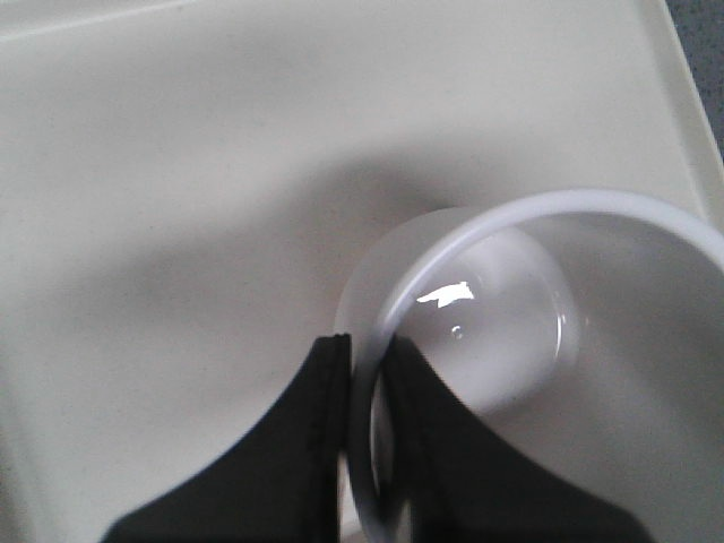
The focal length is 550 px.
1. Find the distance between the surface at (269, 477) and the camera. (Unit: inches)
About 2.7 in.
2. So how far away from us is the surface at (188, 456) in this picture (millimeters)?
About 192 mm from the camera.
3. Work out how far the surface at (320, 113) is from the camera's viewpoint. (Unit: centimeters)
Depth: 21.3 cm.
